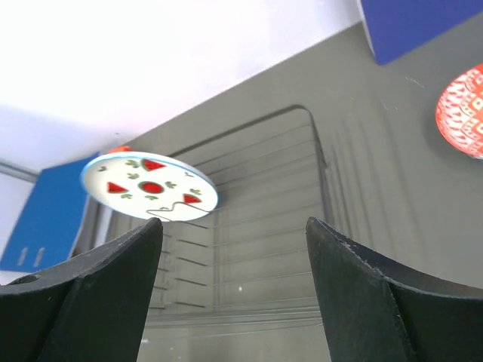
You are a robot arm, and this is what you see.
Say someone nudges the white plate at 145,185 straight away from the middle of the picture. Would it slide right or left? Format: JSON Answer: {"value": "left"}
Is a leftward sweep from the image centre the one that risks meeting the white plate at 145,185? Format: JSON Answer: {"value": "yes"}
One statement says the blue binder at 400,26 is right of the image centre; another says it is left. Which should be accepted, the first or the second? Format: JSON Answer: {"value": "the first"}
